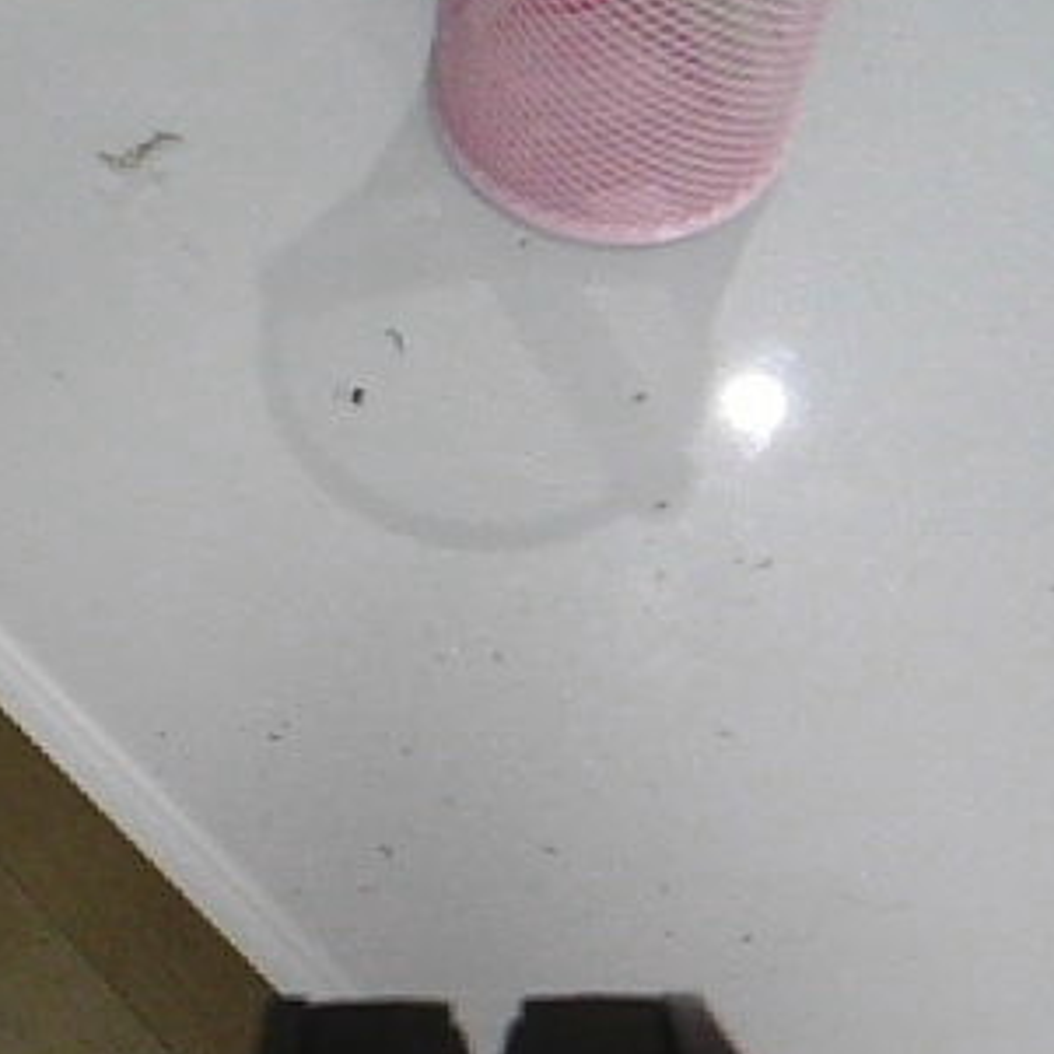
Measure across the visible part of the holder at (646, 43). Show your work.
Actual size: about 7.8 cm
Edges: (432, 54), (814, 54)
Size in pixels = 814 - 432 = 382 px
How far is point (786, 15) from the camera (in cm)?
31.5
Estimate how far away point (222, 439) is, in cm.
34.5
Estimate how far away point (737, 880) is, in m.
0.315
